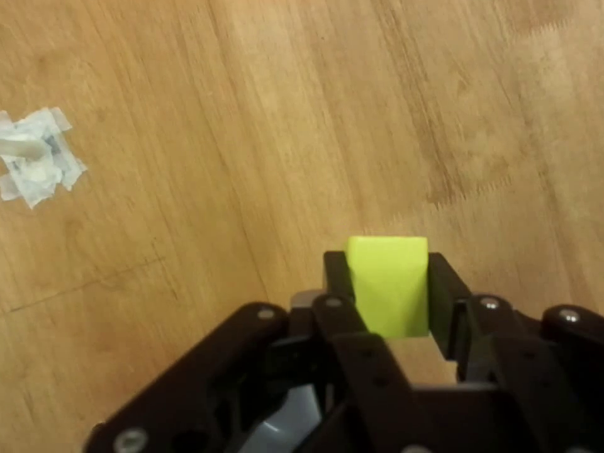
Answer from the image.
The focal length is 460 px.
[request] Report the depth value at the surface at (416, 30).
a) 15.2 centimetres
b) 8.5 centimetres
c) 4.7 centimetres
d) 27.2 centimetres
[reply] d) 27.2 centimetres
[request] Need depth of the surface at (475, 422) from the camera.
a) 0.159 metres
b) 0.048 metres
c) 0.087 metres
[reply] c) 0.087 metres
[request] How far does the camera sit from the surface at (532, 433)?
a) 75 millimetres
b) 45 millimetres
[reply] a) 75 millimetres
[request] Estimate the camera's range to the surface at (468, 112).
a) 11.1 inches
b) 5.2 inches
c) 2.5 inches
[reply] a) 11.1 inches
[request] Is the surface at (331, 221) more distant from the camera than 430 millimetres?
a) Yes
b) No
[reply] b) No
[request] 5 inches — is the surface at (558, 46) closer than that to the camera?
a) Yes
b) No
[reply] b) No
